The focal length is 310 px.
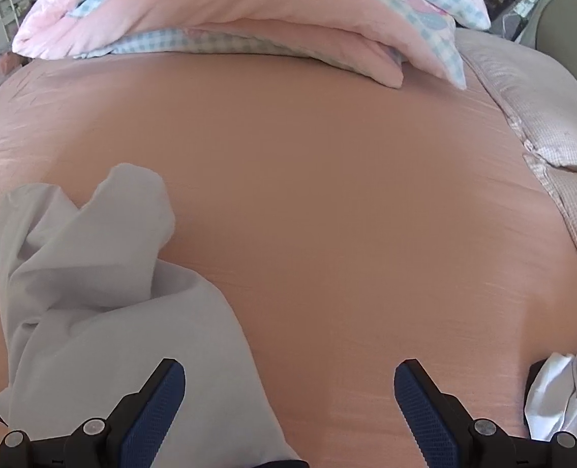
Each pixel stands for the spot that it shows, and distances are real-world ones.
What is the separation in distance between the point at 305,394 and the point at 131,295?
139mm

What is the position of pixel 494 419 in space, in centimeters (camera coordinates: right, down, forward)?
(17.0, 14.4, 18.0)

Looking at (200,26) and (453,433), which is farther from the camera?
(200,26)

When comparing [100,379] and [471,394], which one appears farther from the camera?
[471,394]

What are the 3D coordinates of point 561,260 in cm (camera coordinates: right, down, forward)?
(33.4, 1.7, 27.6)

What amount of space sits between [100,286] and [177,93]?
37.3 centimetres

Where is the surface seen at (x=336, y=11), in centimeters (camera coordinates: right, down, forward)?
(6.9, -33.7, 37.9)

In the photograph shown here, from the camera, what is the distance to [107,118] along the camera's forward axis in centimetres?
41.4

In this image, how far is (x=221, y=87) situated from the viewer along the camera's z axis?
44.8 centimetres

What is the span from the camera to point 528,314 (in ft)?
0.77

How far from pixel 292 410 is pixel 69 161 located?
422mm

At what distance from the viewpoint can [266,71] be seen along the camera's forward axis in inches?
18.98

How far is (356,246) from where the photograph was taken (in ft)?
0.90

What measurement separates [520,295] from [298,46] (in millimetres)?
492

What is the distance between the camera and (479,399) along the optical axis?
192mm

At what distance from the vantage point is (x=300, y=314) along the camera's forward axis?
0.776 ft

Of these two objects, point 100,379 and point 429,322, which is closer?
point 100,379

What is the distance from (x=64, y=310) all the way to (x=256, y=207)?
0.19 meters

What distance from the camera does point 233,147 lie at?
1.158ft

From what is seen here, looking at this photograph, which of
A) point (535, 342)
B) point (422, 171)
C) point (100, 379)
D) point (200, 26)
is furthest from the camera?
point (200, 26)

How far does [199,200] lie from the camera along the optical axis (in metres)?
0.30

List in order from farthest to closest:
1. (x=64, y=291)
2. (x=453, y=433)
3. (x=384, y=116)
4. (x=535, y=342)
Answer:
(x=384, y=116) > (x=535, y=342) > (x=64, y=291) > (x=453, y=433)

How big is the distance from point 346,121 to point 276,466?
38.4cm
